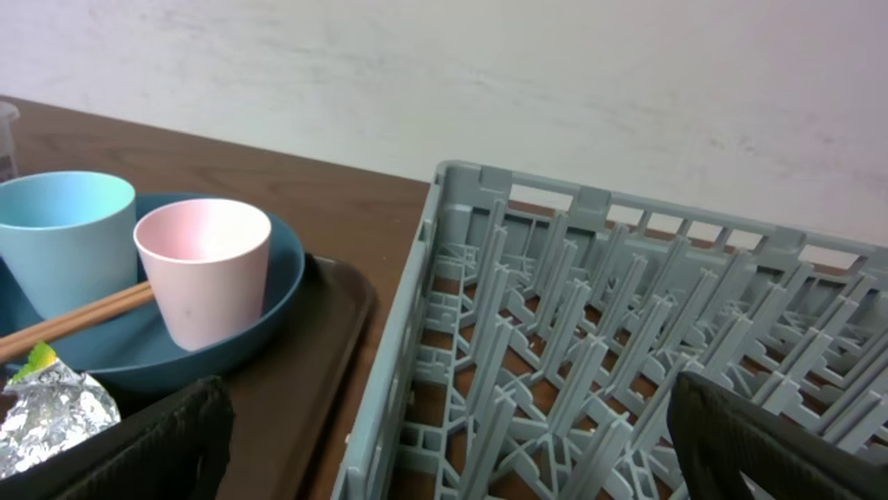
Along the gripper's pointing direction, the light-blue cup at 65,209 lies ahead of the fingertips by 8 in.
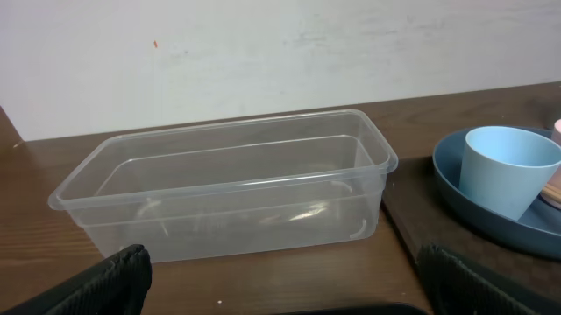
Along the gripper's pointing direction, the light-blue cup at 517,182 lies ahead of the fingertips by 6 in.
